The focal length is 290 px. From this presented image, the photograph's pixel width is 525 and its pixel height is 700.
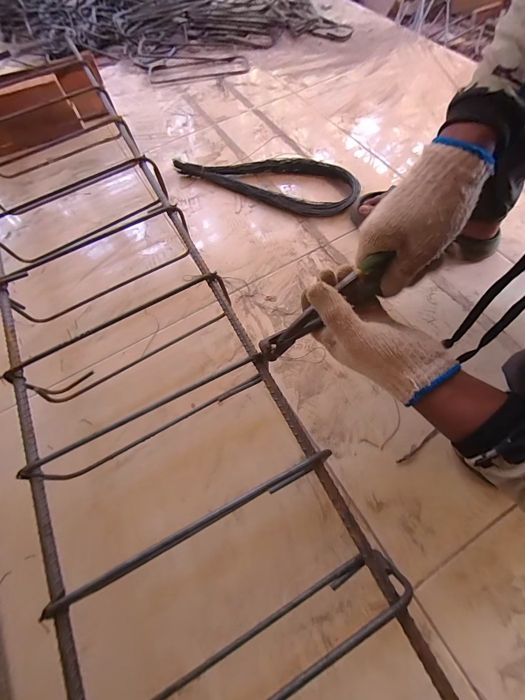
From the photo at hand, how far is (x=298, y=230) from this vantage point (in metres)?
0.601

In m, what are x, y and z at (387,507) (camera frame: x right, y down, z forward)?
(0.168, 0.210, 0.383)

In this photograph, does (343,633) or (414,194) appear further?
(343,633)

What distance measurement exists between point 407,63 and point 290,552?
1294 mm

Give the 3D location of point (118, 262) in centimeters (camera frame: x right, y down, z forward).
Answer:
(-29.4, -18.0, 58.7)

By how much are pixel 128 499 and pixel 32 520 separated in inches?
5.56

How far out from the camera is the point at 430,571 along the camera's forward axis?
35.6 cm

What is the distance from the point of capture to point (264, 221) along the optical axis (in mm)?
614

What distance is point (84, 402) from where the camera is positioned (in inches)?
18.42

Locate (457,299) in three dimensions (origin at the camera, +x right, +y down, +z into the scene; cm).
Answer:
(35.0, -9.2, 51.7)

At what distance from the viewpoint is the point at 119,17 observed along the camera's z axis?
36.90 inches

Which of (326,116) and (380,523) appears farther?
(326,116)

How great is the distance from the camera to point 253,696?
329 millimetres

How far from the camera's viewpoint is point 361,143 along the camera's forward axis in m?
0.704

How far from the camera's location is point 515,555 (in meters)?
0.355

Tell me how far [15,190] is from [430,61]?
121.6 cm

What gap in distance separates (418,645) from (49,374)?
0.584 meters

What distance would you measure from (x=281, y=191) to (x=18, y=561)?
2.567 ft

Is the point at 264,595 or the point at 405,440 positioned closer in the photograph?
the point at 264,595

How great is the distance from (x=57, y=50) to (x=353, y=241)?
114.7cm

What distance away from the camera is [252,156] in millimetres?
679

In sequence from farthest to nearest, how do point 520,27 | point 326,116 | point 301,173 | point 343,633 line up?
point 326,116
point 301,173
point 343,633
point 520,27

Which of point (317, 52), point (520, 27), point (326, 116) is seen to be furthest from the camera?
point (317, 52)
